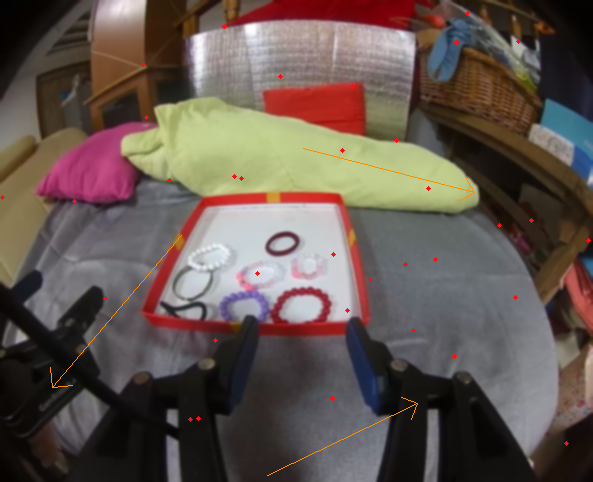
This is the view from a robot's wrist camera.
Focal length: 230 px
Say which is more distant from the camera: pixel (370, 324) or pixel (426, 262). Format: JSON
{"result": "pixel (426, 262)"}

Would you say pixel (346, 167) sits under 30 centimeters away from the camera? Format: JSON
{"result": false}

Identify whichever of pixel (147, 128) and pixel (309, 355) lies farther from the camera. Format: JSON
{"result": "pixel (147, 128)"}

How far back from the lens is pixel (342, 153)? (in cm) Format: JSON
{"result_cm": 41.1}

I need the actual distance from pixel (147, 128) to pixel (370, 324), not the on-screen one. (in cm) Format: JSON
{"result_cm": 80.9}

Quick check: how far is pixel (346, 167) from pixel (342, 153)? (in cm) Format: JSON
{"result_cm": 3.5}

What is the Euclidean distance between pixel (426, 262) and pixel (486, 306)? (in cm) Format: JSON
{"result_cm": 12.6}

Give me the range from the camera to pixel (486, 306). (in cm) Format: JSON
{"result_cm": 25.7}

